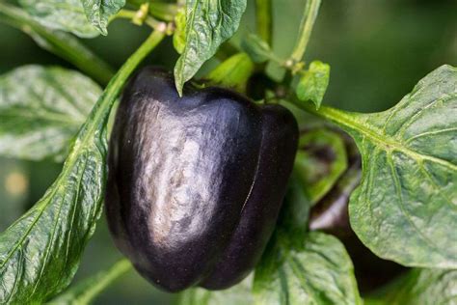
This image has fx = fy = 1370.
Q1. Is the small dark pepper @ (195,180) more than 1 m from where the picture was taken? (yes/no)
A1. No

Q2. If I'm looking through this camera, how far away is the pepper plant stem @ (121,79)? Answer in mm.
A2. 559 mm

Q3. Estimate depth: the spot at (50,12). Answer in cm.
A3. 61.0 cm

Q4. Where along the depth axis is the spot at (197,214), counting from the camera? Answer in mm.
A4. 532 mm

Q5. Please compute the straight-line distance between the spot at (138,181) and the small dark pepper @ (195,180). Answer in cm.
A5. 2.6 cm

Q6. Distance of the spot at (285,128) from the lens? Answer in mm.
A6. 546 mm

